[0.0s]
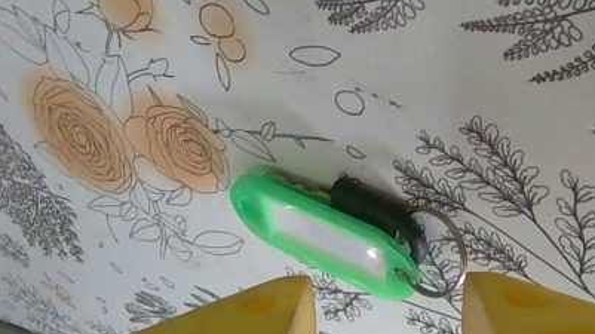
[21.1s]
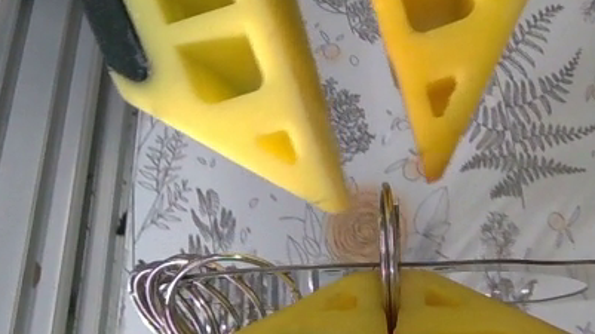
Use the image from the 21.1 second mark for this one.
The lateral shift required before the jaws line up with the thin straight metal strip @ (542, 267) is 3 in to the right.
